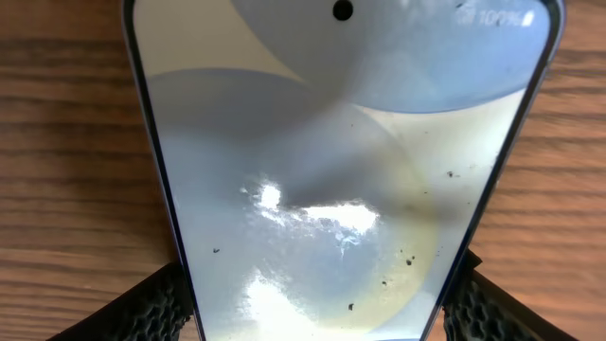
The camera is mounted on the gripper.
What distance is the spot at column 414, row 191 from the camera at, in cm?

The camera is 7.7 cm from the spot at column 414, row 191.

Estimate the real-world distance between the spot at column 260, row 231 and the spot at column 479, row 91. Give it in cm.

Estimated: 6.2 cm.

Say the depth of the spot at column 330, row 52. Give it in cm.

6.2 cm.

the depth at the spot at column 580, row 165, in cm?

It's about 8.4 cm away.

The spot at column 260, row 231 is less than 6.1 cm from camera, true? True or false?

False

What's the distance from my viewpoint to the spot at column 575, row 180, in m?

Around 0.086 m.

